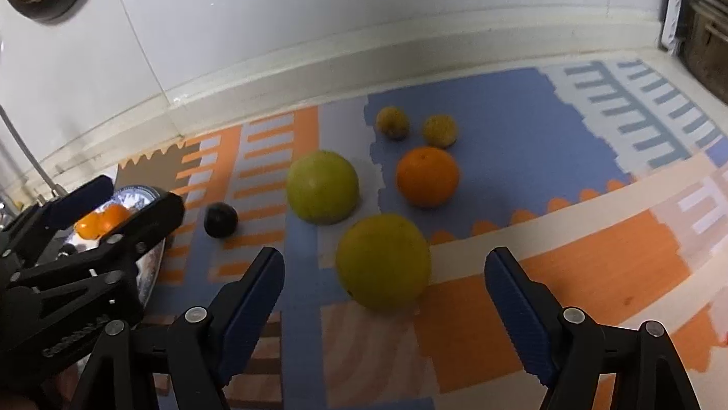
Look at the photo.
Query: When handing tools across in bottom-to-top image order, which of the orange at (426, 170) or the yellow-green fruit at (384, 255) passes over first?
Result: The yellow-green fruit.
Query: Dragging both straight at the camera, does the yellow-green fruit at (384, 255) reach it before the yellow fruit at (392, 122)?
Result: Yes.
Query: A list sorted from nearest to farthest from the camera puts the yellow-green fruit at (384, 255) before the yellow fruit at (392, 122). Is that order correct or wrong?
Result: Correct.
